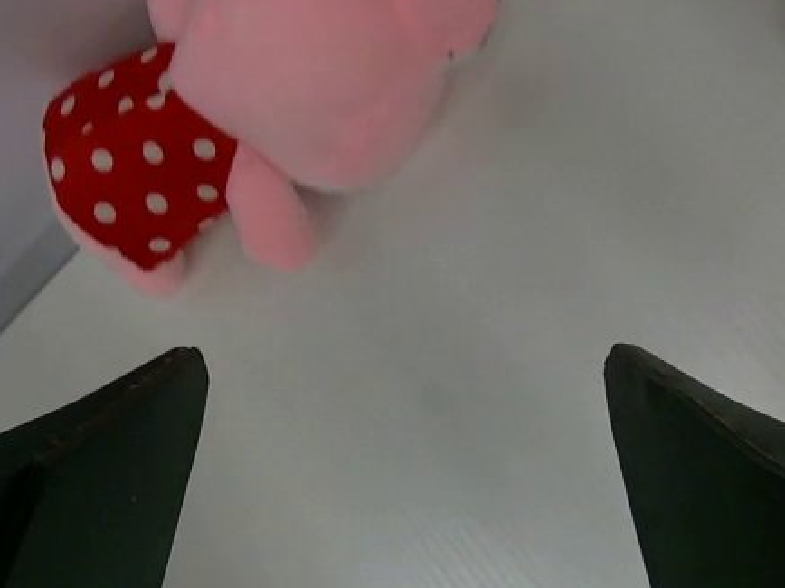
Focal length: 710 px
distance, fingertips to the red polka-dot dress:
154 millimetres.
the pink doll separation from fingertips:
119 millimetres.
